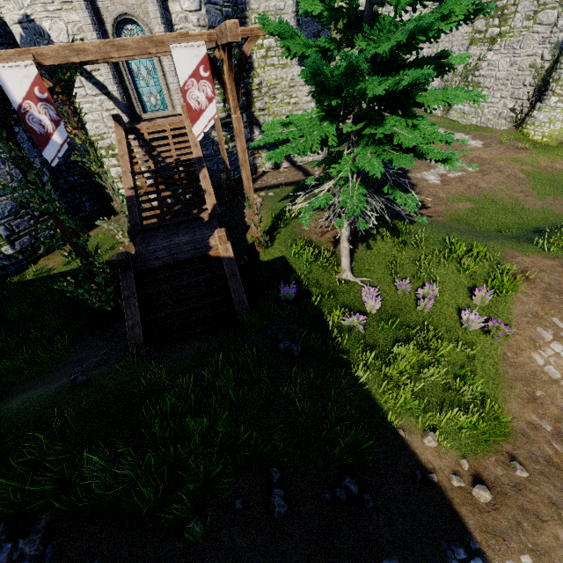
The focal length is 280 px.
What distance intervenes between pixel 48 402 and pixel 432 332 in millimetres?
9303

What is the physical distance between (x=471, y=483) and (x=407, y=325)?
12.8ft

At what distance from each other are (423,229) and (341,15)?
7.40 metres

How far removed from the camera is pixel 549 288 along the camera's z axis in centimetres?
855

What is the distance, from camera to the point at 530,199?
14.7 metres

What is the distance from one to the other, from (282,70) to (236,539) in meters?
22.9

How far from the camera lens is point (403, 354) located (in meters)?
6.99

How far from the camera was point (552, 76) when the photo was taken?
17.7 metres

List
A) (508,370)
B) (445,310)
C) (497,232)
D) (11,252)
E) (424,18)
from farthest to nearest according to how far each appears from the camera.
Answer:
(11,252) > (497,232) > (445,310) > (508,370) > (424,18)

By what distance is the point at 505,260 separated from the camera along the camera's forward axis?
31.5 feet

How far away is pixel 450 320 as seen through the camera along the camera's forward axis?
844 cm

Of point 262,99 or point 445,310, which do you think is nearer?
point 445,310

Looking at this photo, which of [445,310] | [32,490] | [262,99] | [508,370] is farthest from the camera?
[262,99]

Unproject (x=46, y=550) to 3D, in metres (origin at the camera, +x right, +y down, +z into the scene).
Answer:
(-3.08, 3.52, 3.69)

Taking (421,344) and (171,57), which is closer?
(421,344)

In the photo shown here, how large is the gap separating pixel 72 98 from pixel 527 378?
59.5 ft

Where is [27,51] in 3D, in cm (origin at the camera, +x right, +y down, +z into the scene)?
(-560, -508, 621)

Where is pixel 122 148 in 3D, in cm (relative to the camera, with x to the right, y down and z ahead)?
(-680, -571, 1205)

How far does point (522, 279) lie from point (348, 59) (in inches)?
333

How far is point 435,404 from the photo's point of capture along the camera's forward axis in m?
6.50

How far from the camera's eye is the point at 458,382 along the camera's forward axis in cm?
689

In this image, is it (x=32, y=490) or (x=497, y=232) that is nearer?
(x=32, y=490)

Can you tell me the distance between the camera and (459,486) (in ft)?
17.9
